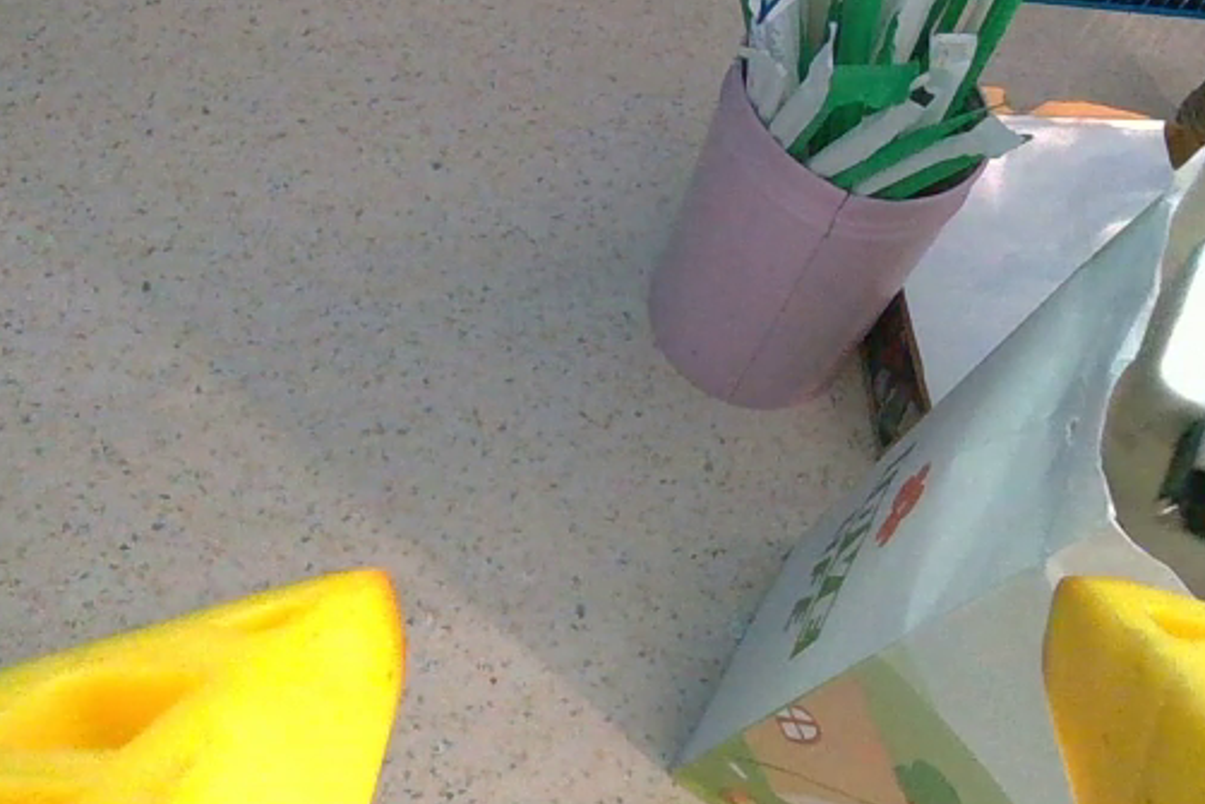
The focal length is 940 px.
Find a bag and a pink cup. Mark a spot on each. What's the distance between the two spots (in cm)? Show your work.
Bag: pixel (877, 726), depth ≈ 20.8 cm
Pink cup: pixel (781, 270), depth ≈ 35.7 cm
Difference across the image ≈ 10.5 cm
Depth difference = 35.7 - 20.8 = 14.9 cm
Straight-line distance = sqrt(difference across the image^2 + depth difference^2) = sqrt(10.5^2 + 14.9^2) = 18.2 cm
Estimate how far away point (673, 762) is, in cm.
34.5
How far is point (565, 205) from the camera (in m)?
0.482
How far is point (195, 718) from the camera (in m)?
0.063
